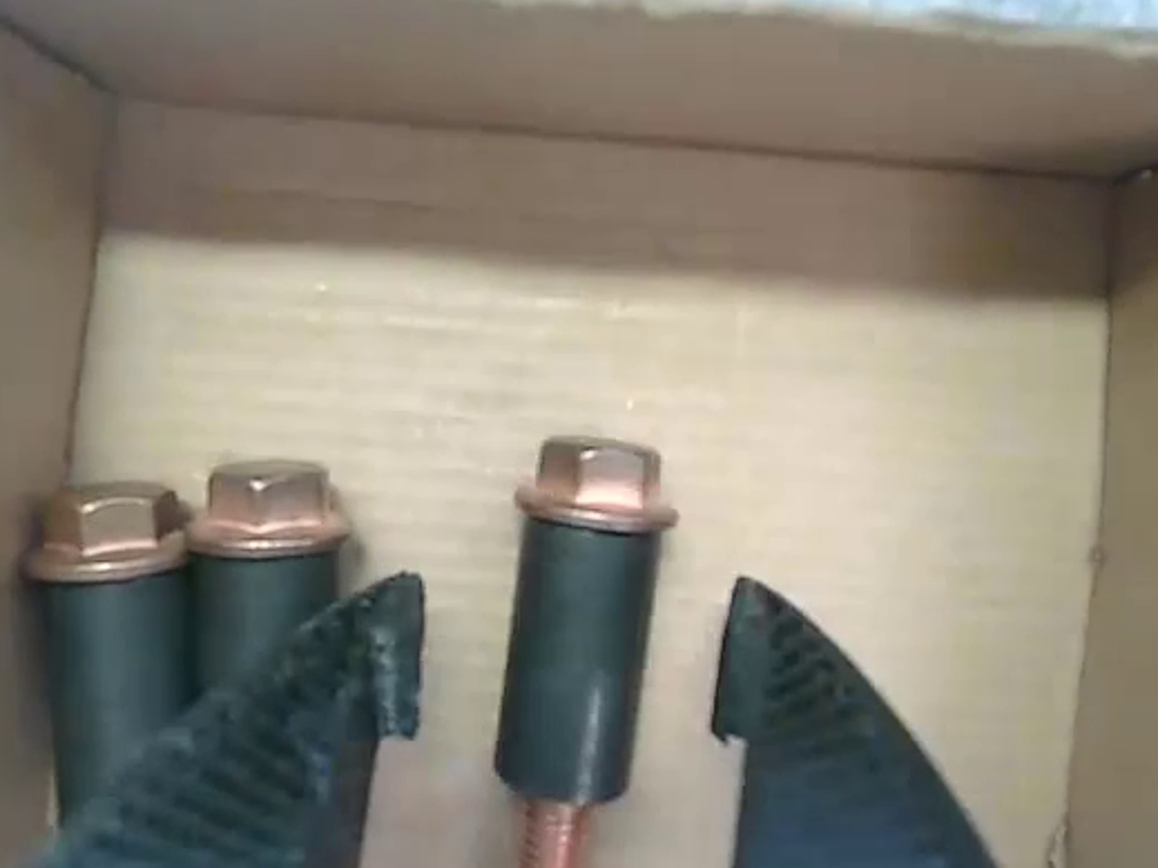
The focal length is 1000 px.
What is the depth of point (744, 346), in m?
0.140
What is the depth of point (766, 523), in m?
0.142
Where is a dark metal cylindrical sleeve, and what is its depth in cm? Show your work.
Location: (583, 581)
Edge pixels: (558, 799), (592, 531)
Size in pixels = √((592 - 558)² + (799 - 531)²) = 270 px
Real size ≈ 3.3 cm
Depth = focal length · real size / size in pixels = 1000 · 3.3 / 270 = 12.2 cm
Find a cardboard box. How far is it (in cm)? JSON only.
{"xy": [141, 213], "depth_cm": 13.8}
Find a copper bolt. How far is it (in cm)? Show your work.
Location: (271, 507)
Edge pixels: (206, 508), (338, 508)
Size in pixels = 338 - 206 = 132 px
Real size ≈ 1.6 cm
Depth = focal length · real size / size in pixels = 1000 · 1.6 / 132 = 12.1 cm
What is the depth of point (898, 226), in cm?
14.0
